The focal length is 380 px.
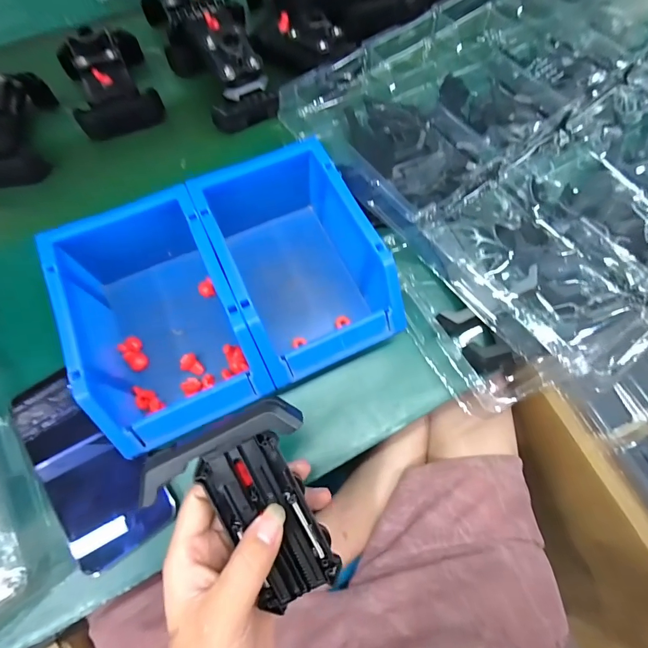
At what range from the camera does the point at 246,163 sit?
1.076 ft

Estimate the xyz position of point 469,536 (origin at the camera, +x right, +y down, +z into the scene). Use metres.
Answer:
(0.168, 0.245, 0.437)

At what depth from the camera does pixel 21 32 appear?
107.0cm

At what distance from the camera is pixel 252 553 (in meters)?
0.20

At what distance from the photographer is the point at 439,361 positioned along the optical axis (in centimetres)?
33.8

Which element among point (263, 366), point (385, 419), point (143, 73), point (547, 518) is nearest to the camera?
point (263, 366)

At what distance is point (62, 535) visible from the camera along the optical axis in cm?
28.4

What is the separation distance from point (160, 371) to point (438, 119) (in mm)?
348

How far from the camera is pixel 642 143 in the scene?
396mm

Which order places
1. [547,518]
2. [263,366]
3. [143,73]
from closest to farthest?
[263,366], [143,73], [547,518]

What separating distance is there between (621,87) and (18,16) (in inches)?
57.62

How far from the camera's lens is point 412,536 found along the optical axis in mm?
462

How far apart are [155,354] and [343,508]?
34.5cm

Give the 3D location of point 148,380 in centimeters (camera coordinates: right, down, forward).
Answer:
(-15.3, 4.9, 33.1)

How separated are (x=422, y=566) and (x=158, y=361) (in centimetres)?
37.7

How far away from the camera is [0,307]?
0.36 m

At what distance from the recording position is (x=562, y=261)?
33.2cm

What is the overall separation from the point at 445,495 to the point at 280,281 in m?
0.34

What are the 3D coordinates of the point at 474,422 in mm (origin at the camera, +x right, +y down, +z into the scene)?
(204, 133, 514)

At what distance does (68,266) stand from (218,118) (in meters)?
0.24

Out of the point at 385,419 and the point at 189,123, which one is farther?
the point at 189,123

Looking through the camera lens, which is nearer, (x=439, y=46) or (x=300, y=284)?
(x=300, y=284)

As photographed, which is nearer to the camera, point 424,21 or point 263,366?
point 263,366
